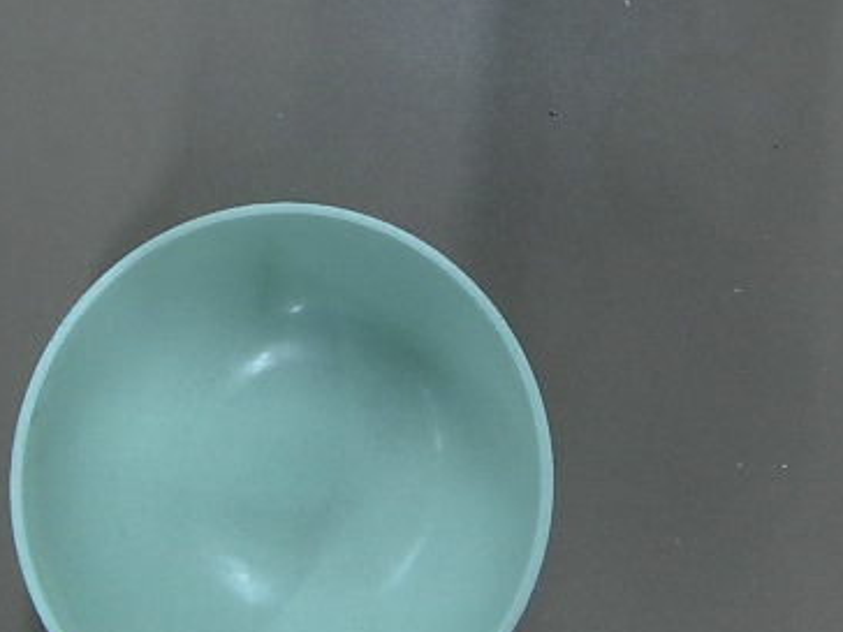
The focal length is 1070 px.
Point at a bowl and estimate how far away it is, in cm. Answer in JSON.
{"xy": [281, 452], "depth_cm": 31.7}
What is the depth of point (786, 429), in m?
0.32
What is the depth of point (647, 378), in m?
0.32
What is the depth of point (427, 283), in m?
0.28
